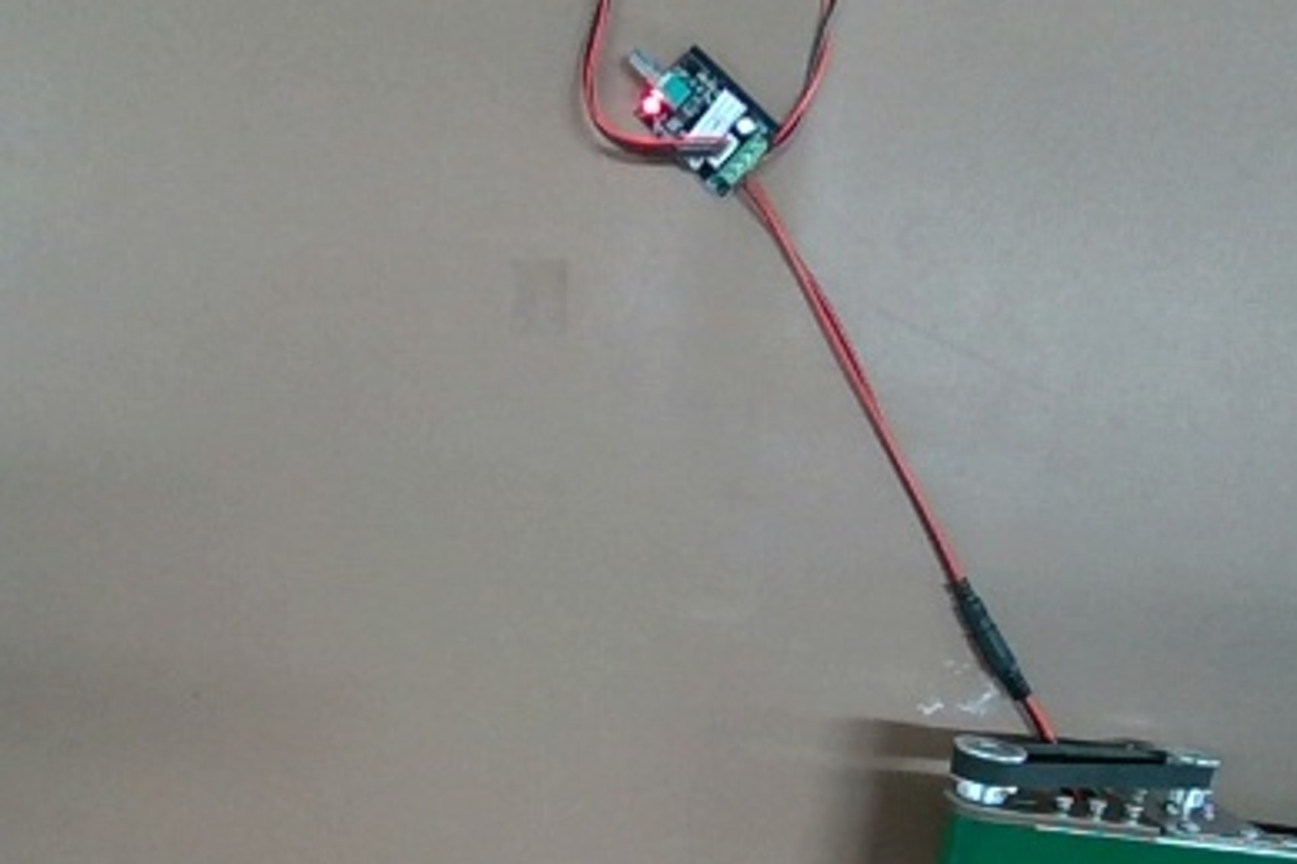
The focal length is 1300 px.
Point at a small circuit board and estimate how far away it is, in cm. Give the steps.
Location: (691, 101)
Edges: (634, 55), (754, 166)
Apparent span = √((754 - 634)² + (166 - 55)²) = 163 px
True span ≈ 6.5 cm
Depth = focal length · true span / apparent span = 1300 · 6.5 / 163 = 51.8 cm
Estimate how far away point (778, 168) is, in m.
0.521
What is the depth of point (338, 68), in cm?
50.9
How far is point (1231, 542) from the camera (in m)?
0.555
